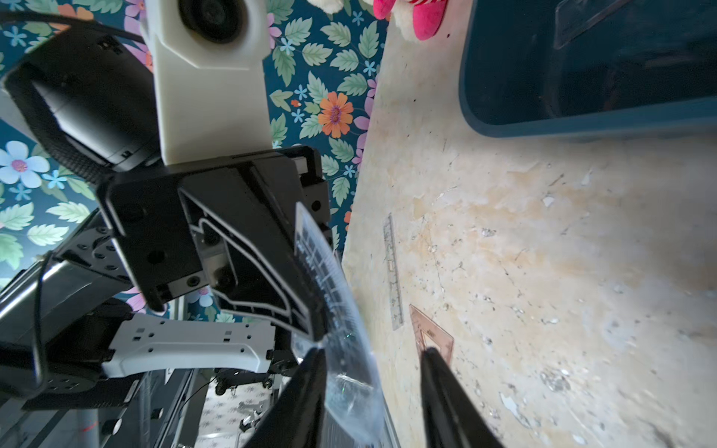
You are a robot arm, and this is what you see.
The spot at pixel <491, 36> lies at roughly 15.3 cm from the camera.
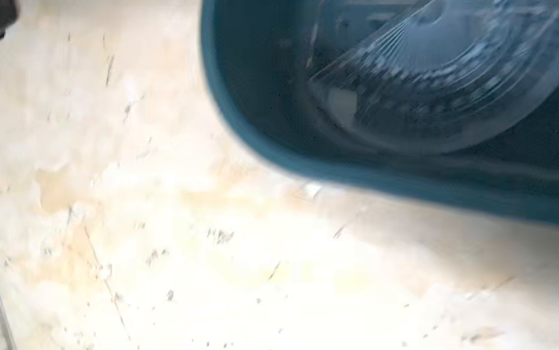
The spot at pixel <282, 168> lies at roughly 13.9 cm from the camera.
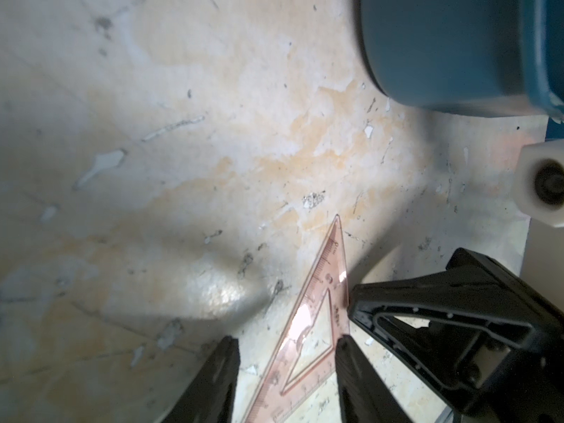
The spot at pixel <433, 214> lies at roughly 18.0 cm from the camera.
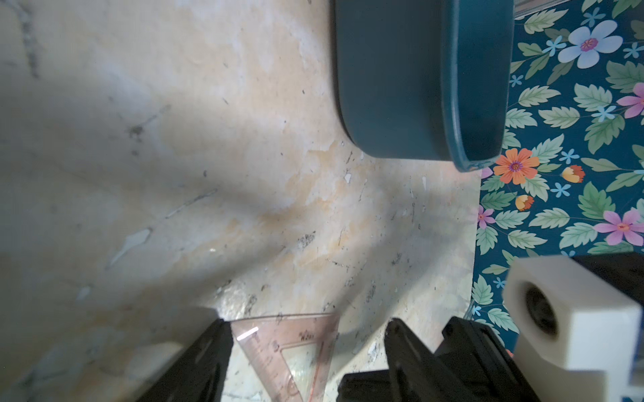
The spot at pixel <344, 190> lies at roughly 14.2 cm from the camera.
